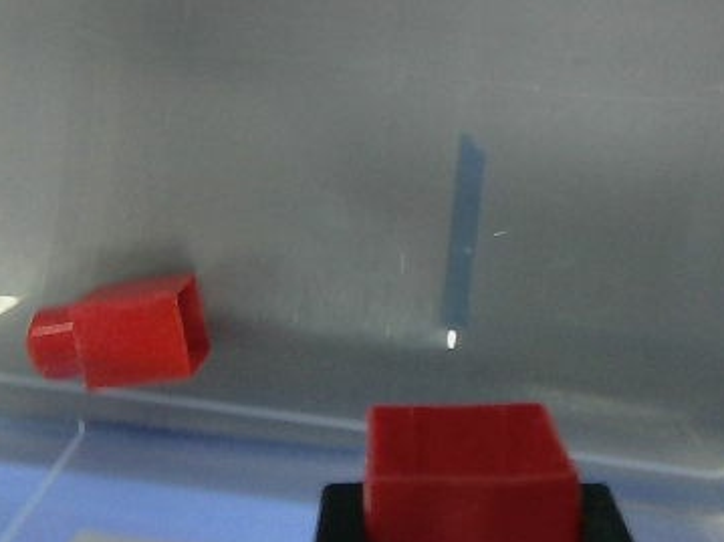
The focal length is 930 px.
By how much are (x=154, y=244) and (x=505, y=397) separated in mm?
142

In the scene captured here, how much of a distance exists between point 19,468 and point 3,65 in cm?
14.7

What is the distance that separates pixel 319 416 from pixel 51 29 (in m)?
0.17

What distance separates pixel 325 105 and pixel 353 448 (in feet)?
0.42

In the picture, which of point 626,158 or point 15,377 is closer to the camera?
point 626,158

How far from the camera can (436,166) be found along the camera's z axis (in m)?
0.34

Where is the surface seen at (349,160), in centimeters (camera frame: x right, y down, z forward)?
(-0.4, -4.0, 33.8)

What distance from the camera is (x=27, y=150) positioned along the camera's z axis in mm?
342

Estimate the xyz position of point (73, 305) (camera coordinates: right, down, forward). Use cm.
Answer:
(-9.8, 1.1, 32.3)

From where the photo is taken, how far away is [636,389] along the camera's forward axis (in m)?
0.35

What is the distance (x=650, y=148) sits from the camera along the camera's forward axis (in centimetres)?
33.2

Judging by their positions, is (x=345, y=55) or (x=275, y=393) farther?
(x=275, y=393)

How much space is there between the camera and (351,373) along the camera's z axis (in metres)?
0.35

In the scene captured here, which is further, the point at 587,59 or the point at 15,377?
the point at 15,377

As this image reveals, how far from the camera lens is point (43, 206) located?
1.137 feet

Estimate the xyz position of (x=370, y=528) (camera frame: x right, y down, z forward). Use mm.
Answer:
(1, 39, 146)

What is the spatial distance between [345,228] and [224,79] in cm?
6.9

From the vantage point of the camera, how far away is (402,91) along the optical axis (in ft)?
1.09

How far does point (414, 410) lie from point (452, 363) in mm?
187

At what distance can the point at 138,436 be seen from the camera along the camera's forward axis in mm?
363

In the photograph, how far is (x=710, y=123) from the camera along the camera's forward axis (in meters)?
0.33
